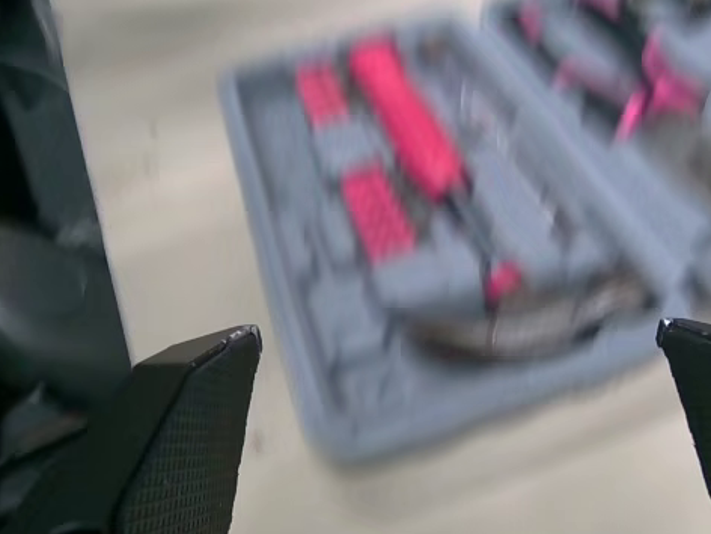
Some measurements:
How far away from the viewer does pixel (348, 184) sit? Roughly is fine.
0.23 metres

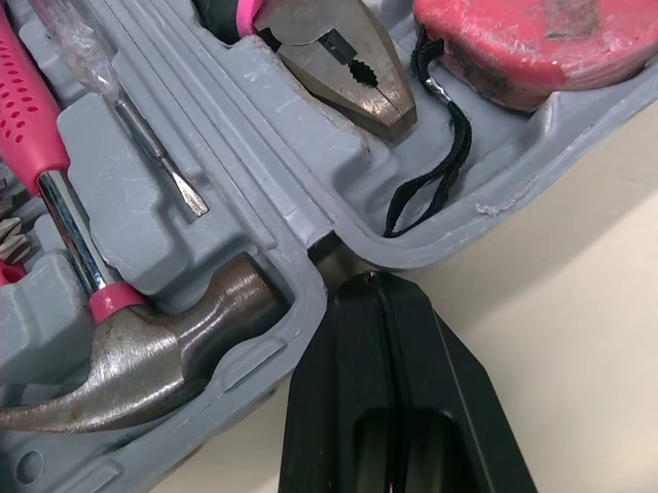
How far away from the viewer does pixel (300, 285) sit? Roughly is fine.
0.09 metres

